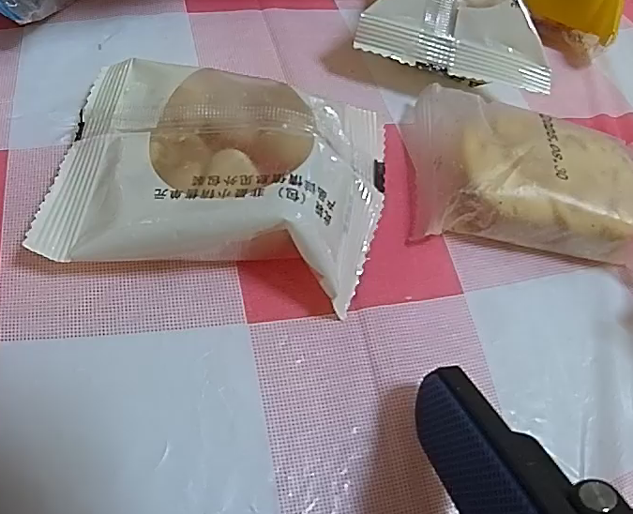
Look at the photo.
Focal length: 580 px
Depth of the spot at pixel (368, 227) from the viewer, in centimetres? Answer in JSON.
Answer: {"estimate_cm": 13.7}
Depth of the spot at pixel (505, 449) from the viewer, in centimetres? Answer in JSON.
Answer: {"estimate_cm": 8.8}
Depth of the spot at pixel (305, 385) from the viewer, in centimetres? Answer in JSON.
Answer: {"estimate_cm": 12.2}
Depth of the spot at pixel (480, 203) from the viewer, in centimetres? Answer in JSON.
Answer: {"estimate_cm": 14.1}
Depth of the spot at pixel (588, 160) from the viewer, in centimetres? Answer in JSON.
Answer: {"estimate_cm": 15.0}
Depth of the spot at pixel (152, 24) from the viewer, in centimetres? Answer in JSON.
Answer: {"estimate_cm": 17.3}
